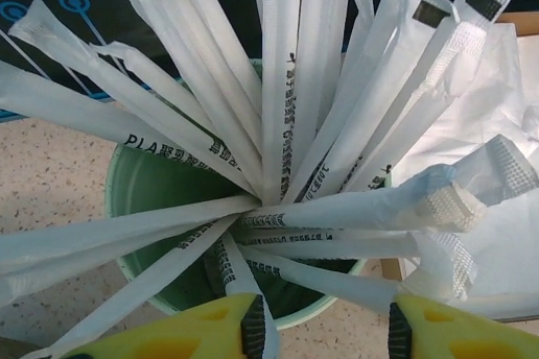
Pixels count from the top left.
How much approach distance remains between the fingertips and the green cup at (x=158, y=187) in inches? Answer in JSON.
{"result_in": 3.5}

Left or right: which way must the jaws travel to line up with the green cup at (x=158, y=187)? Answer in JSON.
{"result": "left"}

